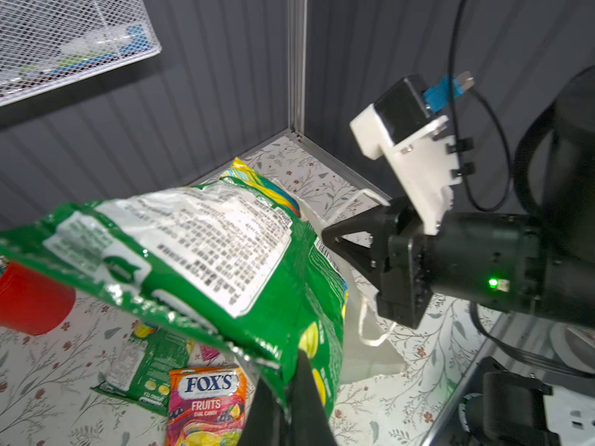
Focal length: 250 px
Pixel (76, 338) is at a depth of 46.8 centimetres.
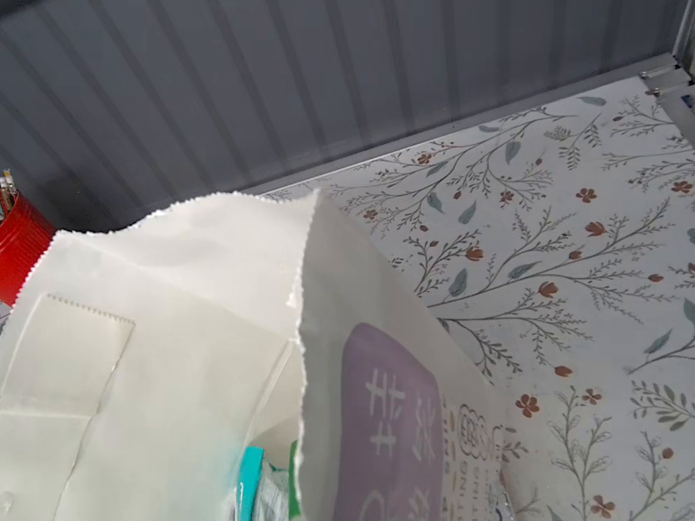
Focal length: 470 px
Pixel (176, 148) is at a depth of 60.5 centimetres.
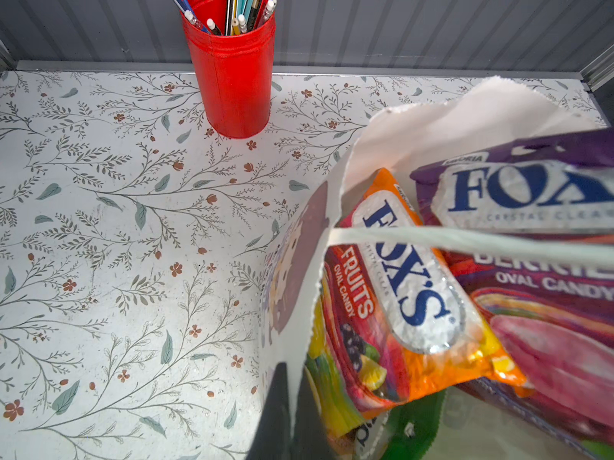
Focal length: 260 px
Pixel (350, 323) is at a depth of 15.4 centimetres.
